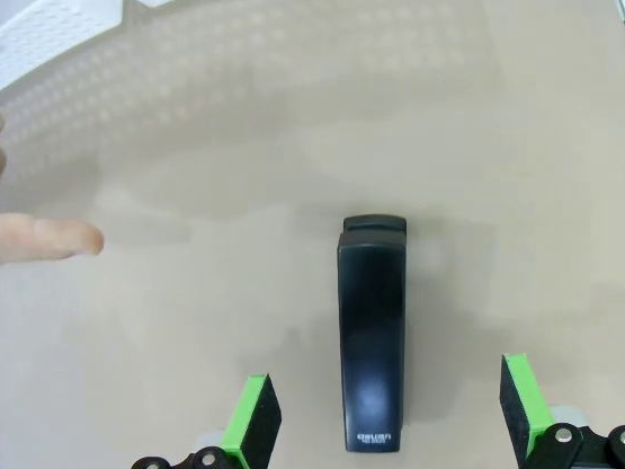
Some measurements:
Estimate the stapler's real width, not how big it looks in the image.
Approximately 2.7 cm.
What is the distance between the camera and the stapler?
Approximately 17.1 cm.
I need the length of the stapler.
Approximately 12.0 cm.
